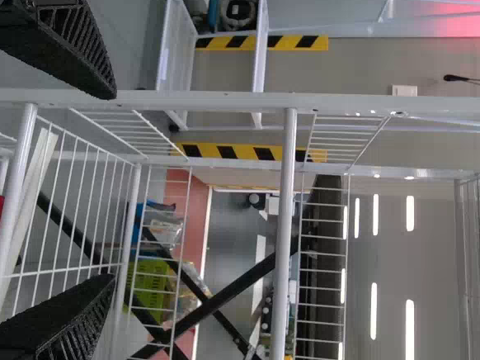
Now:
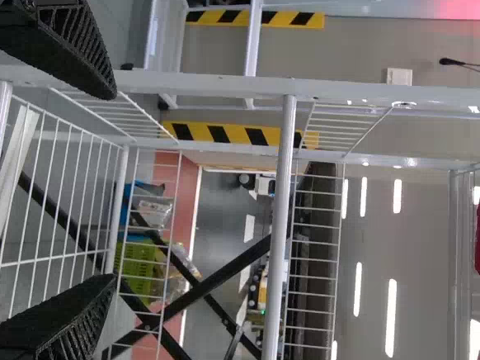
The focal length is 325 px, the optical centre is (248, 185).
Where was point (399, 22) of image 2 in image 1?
[402, 42]
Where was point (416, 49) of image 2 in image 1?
[420, 66]
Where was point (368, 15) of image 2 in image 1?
[371, 36]
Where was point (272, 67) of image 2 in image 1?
[278, 86]
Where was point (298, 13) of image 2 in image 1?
[302, 37]
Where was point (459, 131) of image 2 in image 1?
[468, 145]
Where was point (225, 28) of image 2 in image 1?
[233, 53]
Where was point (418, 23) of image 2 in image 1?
[421, 42]
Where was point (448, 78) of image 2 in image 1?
[453, 94]
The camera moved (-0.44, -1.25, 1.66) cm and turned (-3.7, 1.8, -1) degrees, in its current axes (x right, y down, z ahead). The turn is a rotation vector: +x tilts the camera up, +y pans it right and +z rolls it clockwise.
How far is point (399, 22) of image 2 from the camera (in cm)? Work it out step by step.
Same point in image 1: (402, 42)
Lens distortion: small
With the camera's turn undone = (402, 42) rotated by (3.7, -1.8, 1) degrees = (397, 21)
Disparity in x = 397 - 399 = -2 px, too small to triangulate
Depth: about 158.2 cm
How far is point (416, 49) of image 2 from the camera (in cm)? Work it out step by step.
Same point in image 1: (420, 66)
Lens distortion: small
With the camera's turn undone = (420, 66) rotated by (3.7, -1.8, 1) degrees = (414, 47)
Disparity in x = 414 - 416 = -2 px, too small to triangulate
Depth: about 155.2 cm
